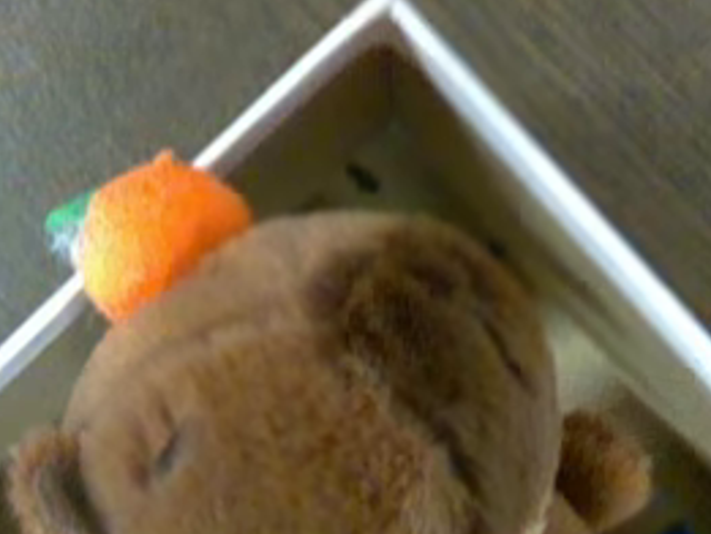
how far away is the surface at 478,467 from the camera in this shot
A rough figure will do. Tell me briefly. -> Somewhere near 10 cm.
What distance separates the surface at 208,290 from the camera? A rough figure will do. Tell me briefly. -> 11 cm from the camera.
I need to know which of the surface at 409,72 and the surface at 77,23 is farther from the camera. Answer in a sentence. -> I'd go with the surface at 77,23.
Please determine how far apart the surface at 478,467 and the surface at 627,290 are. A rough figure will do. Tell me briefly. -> Straight line: 5 cm.
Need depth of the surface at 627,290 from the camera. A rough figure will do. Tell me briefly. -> Close to 14 cm.
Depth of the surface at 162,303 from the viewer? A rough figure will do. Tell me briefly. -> Roughly 11 cm.
